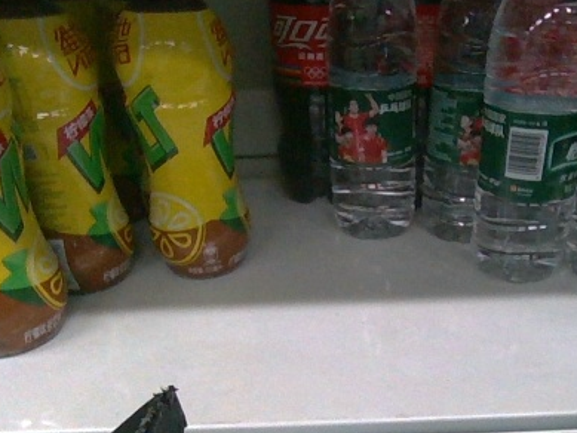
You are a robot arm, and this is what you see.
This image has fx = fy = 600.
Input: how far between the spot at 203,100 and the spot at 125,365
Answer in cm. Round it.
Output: 16
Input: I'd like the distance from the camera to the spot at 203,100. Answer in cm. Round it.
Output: 36
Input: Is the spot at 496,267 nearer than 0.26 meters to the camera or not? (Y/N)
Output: N
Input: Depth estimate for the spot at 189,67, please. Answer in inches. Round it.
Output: 14
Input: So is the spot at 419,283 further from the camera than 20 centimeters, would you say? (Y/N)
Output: Y
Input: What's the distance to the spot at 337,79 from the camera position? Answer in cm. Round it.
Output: 41
